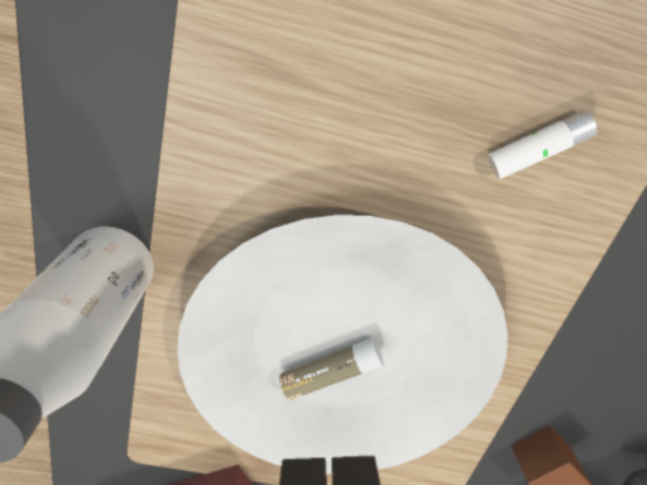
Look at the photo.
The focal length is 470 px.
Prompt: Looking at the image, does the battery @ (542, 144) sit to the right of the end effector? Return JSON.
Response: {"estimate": true}

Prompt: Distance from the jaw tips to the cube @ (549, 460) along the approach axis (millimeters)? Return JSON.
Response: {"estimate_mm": 150}

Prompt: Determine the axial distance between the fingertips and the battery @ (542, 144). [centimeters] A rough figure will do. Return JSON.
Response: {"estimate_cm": 16}

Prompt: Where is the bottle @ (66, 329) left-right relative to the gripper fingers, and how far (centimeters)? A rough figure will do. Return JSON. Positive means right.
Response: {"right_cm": -11}

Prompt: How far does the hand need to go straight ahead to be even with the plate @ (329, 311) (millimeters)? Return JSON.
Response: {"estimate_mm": 169}

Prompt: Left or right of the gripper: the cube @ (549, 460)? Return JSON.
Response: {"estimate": "right"}

